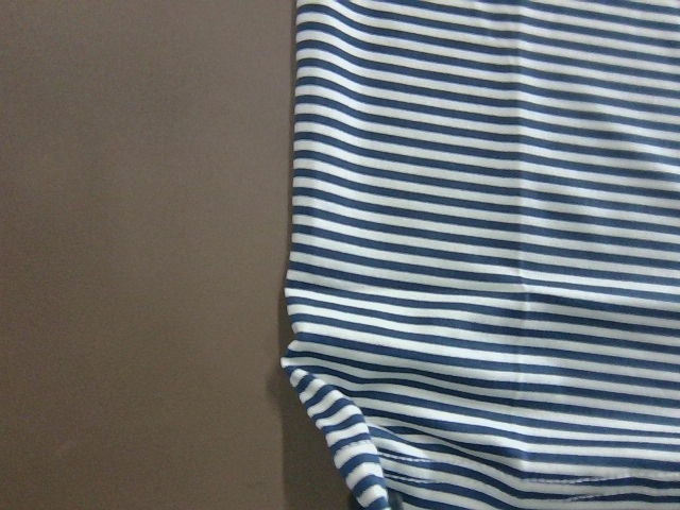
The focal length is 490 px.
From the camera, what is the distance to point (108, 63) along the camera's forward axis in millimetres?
169

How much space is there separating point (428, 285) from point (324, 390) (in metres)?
0.05

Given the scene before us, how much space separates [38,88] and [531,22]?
175mm

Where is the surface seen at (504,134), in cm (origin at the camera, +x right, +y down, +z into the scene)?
(5.8, -4.4, 17.5)

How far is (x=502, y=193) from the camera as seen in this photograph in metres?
0.17

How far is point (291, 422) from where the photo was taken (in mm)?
166

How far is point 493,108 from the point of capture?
17.6cm

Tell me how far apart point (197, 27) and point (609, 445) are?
201 millimetres

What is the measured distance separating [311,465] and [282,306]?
5.4 centimetres

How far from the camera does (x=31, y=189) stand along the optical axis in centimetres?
16.5

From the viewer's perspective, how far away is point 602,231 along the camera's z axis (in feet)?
0.57

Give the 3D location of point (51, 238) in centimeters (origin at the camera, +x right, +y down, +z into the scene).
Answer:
(-9.7, -0.6, 16.5)

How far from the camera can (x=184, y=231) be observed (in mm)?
167

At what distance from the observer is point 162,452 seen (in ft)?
0.54

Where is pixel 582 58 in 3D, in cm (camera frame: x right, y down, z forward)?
(8.8, -7.2, 18.0)

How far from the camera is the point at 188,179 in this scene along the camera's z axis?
6.63 inches
